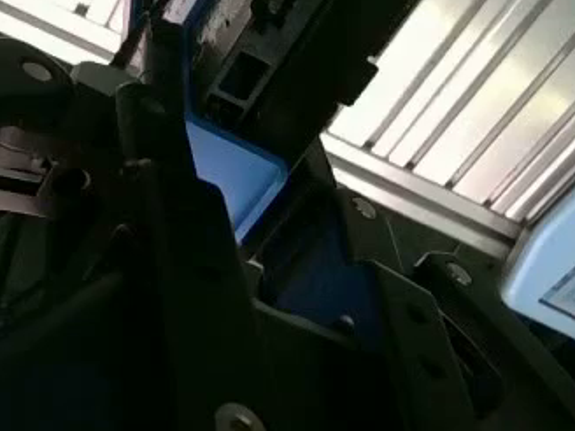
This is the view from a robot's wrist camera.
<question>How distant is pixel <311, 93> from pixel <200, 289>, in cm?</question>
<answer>The real-world distance between pixel <200, 289> and pixel <311, 93> is approximately 5.0 cm.</answer>
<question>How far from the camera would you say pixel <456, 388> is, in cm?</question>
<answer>The image puts pixel <456, 388> at a depth of 9.1 cm.</answer>
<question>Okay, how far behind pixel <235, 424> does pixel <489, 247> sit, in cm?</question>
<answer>Taking pixel <235, 424> as the reference, pixel <489, 247> is farther away by 55.3 cm.</answer>
